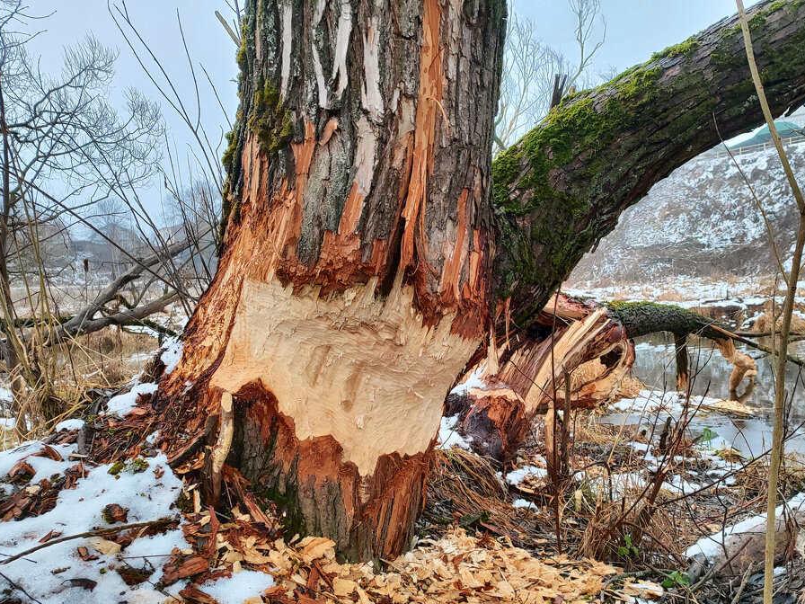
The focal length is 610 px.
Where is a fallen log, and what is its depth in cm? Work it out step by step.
Location: (568, 352)
Opposite edges: (449, 413), (706, 318)
Span in pixels = √((706 - 449)² + (413 - 318)²) = 274 px
True span ≈ 85.0 cm
Depth = focal length · true span / span in pixels = 610 · 85.0 / 274 = 189.2 cm
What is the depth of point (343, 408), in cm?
105.3
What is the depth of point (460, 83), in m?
0.998
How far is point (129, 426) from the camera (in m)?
1.061
